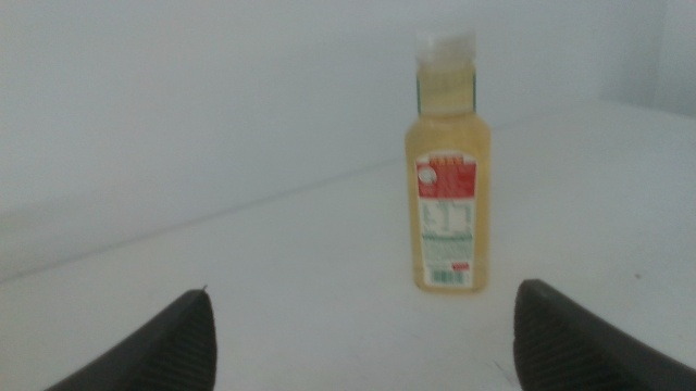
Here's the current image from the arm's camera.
What distance lies between the bottle near (448, 136) and the tips of the gripper?
9.5 in

